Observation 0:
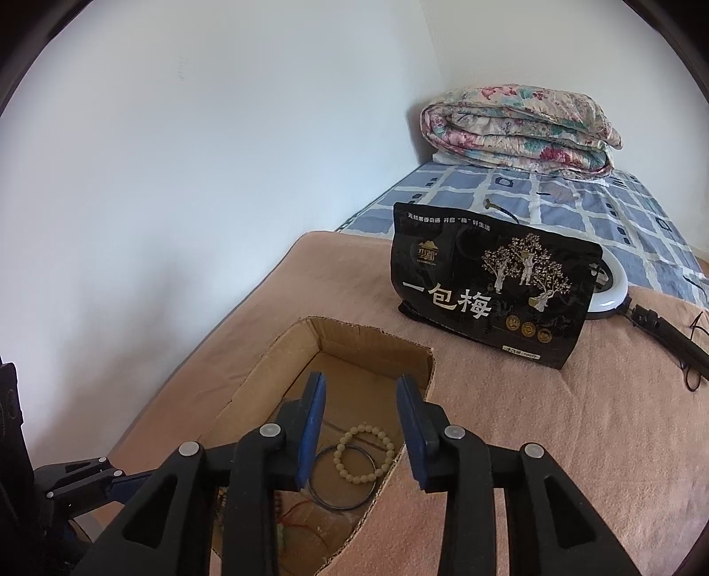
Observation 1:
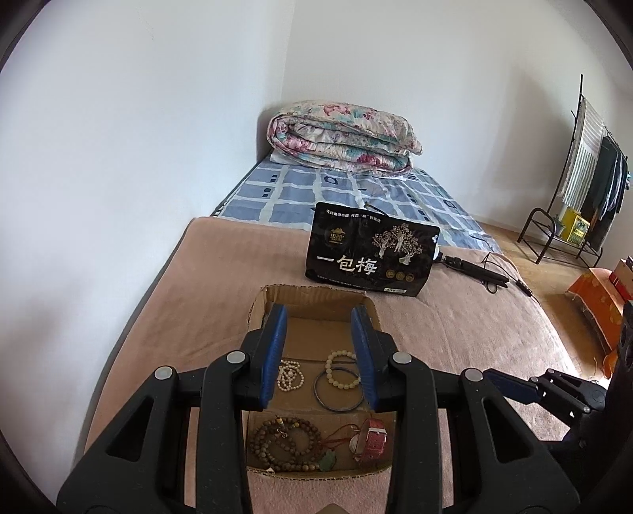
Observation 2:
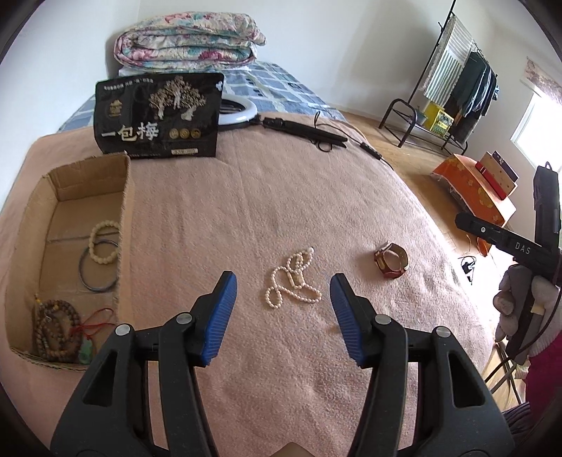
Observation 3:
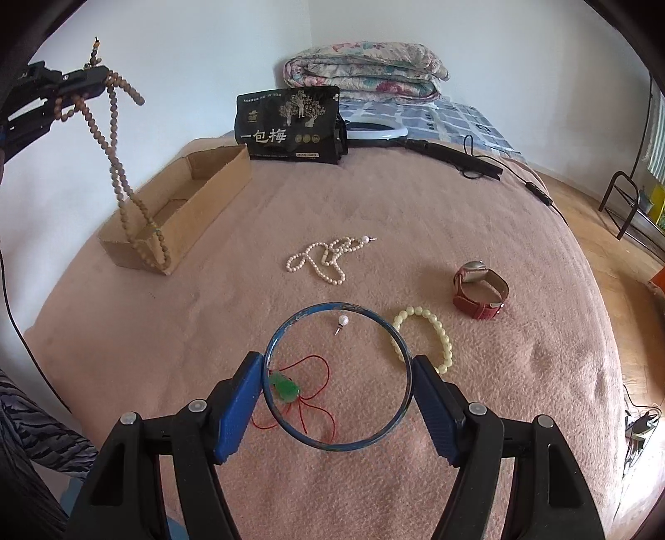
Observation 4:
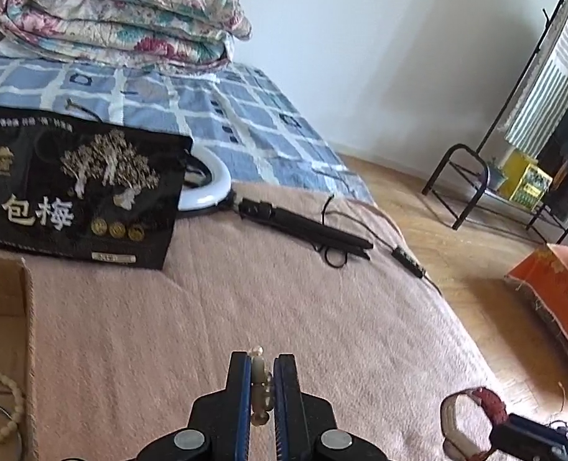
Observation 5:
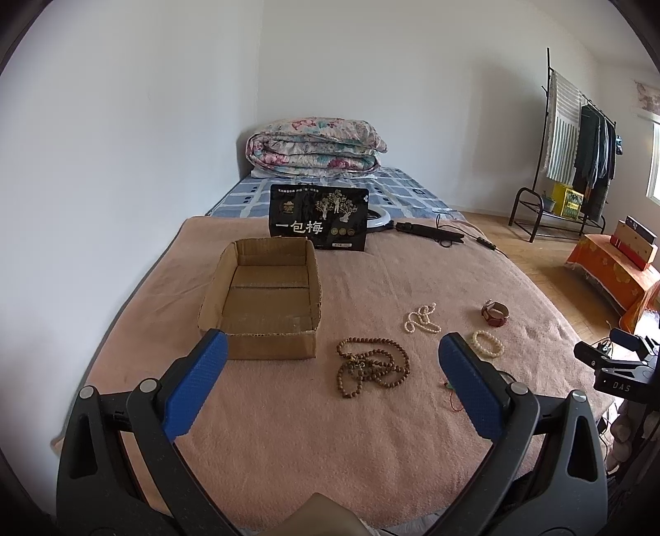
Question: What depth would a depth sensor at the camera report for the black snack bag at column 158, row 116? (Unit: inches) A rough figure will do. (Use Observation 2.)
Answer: 11 inches

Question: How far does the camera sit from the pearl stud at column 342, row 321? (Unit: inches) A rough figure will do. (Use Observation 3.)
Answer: 9 inches

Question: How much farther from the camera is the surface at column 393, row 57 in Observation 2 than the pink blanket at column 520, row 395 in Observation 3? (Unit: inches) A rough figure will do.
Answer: 48 inches

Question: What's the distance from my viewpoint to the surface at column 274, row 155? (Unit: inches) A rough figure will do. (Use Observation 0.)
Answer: 18 inches

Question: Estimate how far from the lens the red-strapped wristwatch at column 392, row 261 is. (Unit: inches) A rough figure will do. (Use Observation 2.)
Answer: 12 inches

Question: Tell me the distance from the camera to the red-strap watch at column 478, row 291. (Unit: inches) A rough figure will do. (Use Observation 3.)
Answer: 9 inches

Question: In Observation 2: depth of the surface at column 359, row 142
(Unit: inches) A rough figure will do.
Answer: 22 inches

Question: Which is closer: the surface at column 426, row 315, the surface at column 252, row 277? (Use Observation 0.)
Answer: the surface at column 426, row 315

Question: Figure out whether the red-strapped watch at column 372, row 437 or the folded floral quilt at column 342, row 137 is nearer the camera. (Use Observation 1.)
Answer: the red-strapped watch

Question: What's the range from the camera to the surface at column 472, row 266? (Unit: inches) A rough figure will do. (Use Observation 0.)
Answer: 11 inches

